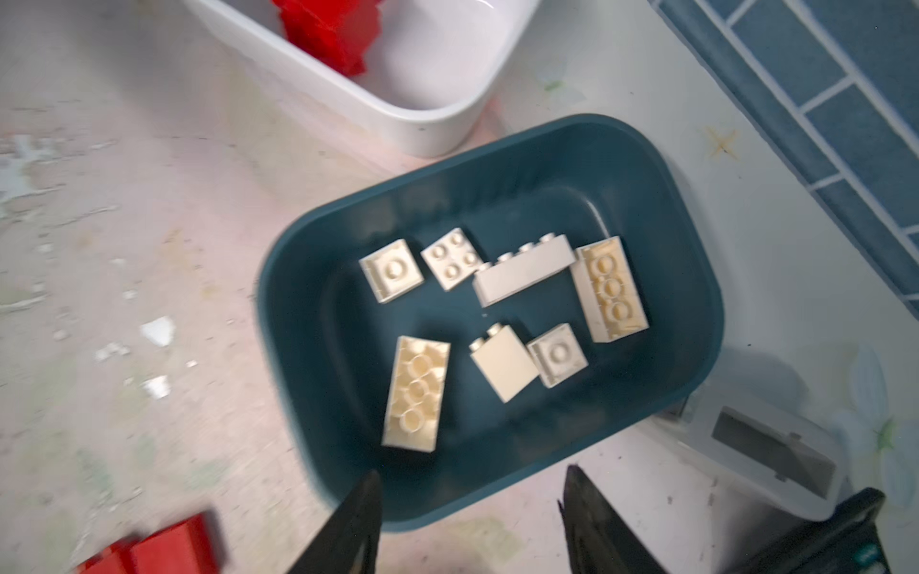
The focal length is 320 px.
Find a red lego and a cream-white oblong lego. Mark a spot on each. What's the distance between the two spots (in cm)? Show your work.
Red lego: at (173, 551), depth ≈ 19.5 cm
Cream-white oblong lego: at (419, 367), depth ≈ 21.2 cm
Difference in the image plane ≈ 17.8 cm
Depth difference = 21.2 - 19.5 = 1.7 cm
Distance = √(difference in the image plane² + depth difference²) = √(17.8² + 1.7²) = 17.9 cm
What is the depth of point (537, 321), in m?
0.24
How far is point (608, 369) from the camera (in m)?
0.24
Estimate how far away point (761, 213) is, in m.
0.27
